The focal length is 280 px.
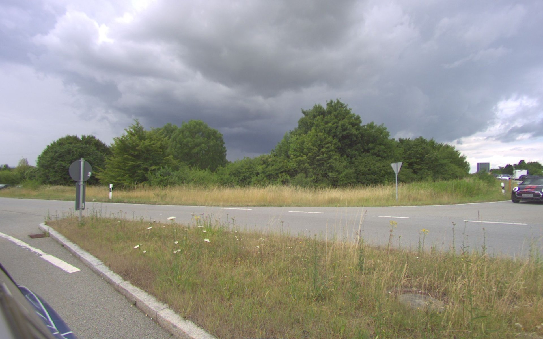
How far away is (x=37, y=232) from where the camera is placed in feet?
22.9

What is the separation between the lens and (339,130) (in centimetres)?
2889

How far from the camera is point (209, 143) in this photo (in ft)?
106

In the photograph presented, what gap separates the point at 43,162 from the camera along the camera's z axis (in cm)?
4245

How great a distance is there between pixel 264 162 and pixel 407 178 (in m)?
15.4

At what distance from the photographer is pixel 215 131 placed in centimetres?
3368

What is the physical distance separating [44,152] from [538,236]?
56.5 metres

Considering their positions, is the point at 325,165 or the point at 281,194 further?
the point at 325,165

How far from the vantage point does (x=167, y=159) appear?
2649 centimetres

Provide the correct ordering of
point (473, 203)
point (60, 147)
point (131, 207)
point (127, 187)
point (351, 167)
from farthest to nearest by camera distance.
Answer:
point (60, 147) → point (351, 167) → point (127, 187) → point (473, 203) → point (131, 207)

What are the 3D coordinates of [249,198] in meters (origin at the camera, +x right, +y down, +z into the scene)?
(-1.09, 1.74, 17.00)

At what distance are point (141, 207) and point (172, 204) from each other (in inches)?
65.2

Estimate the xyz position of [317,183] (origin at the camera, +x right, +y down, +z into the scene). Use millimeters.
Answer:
(4820, 1410, 26938)

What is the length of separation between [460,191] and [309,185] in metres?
10.9

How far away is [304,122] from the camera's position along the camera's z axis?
3160 centimetres

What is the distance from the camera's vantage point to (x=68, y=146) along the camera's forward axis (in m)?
38.4

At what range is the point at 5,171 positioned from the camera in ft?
229

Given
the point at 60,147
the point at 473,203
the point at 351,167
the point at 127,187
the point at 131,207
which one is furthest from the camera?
the point at 60,147

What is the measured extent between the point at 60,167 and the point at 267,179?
27597mm

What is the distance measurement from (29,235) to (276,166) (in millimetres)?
22314

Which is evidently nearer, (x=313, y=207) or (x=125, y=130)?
(x=313, y=207)

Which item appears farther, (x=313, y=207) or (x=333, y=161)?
(x=333, y=161)

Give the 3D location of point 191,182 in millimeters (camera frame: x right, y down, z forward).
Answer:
(-6567, 1220, 24492)
